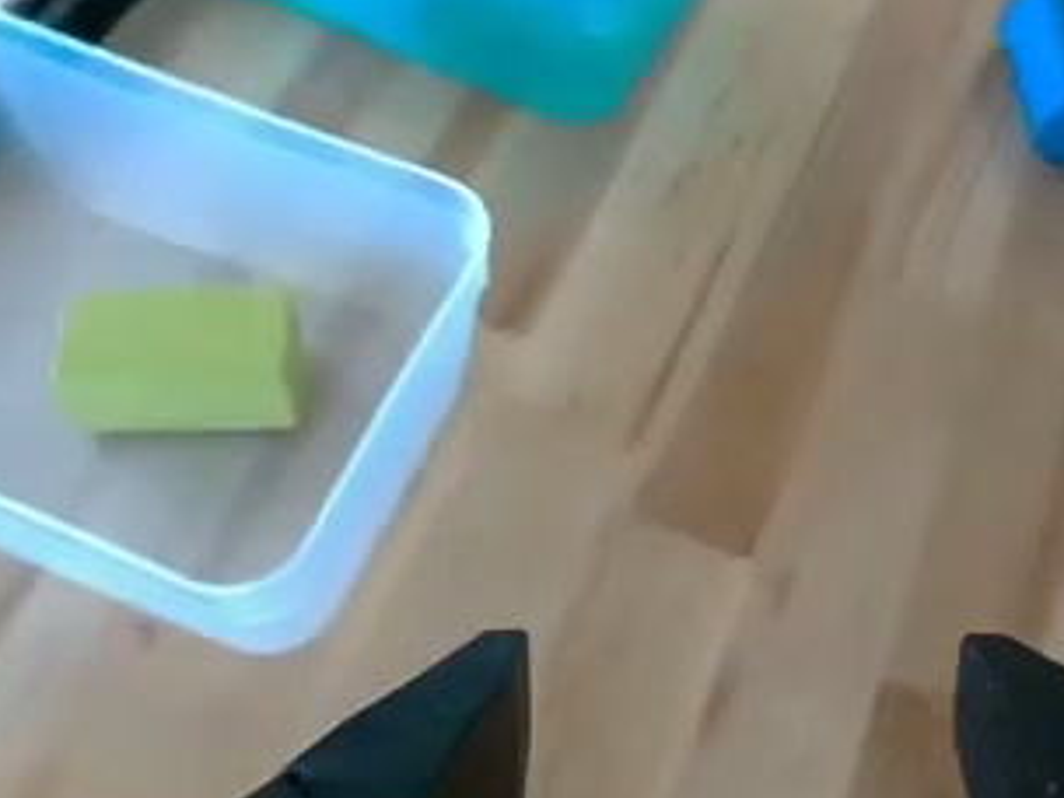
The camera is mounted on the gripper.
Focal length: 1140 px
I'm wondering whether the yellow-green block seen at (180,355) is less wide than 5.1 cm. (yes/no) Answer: yes
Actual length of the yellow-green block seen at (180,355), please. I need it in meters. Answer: 0.063 m
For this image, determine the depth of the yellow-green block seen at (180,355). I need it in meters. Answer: 0.310 m
